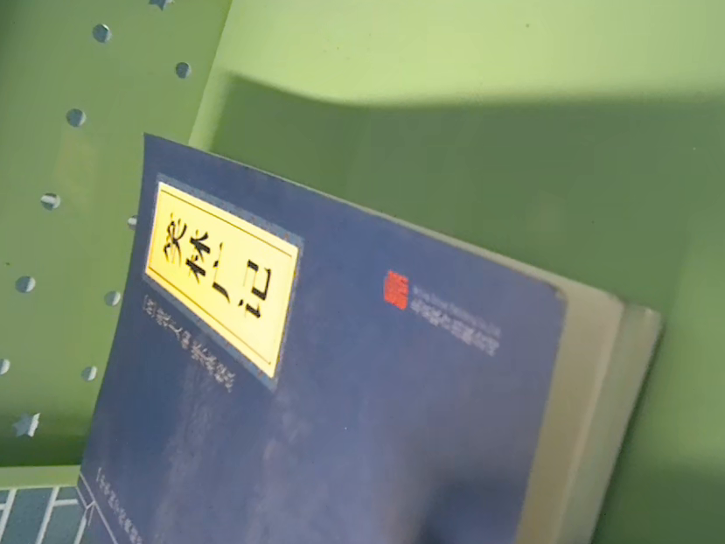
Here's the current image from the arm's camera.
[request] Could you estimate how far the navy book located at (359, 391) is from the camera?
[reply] Roughly 11.3 centimeters from the viewpoint.
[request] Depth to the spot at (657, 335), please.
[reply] I'd estimate 9.1 centimeters.
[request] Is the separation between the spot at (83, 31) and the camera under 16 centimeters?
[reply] no
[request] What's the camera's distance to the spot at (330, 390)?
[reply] Close to 12.2 centimeters.
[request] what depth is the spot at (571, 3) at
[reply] 11.8 centimeters from the camera.
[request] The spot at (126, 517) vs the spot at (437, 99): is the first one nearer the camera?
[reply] no
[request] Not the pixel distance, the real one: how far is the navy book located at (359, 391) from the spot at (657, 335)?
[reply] 5.4 centimeters or so.
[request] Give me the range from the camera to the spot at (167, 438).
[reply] The spot at (167, 438) sits about 18.6 centimeters away.
